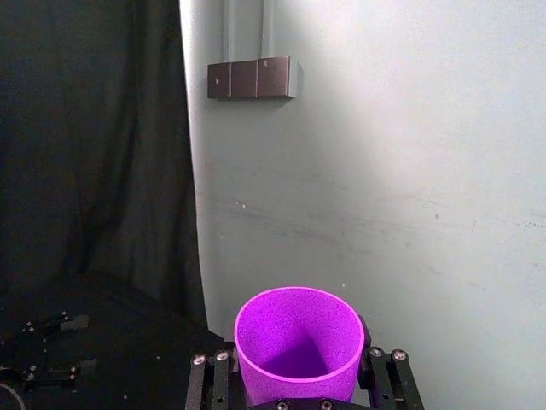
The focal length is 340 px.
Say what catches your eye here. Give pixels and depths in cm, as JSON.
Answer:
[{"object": "cup", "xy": [299, 345], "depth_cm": 15.6}]

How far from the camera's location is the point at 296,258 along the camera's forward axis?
86.9 centimetres

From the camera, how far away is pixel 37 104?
738 millimetres

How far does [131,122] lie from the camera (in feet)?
2.949

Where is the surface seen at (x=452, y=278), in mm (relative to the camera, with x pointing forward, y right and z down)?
(655, 353, 142)

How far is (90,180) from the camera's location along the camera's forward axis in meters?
0.849

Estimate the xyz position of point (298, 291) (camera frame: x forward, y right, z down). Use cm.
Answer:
(15.0, 1.2, 3.9)

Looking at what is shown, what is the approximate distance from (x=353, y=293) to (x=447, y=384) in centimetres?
26.0

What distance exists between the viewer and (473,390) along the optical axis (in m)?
0.667

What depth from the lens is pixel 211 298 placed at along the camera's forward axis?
1100 millimetres

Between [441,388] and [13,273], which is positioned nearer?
[441,388]

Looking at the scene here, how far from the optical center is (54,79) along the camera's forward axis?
2.460ft

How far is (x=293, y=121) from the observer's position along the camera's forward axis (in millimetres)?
808

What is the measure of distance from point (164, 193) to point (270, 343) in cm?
85.6

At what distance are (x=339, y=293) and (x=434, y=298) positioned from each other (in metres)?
0.213

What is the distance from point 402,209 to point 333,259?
204 mm

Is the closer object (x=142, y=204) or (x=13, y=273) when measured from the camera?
(x=13, y=273)
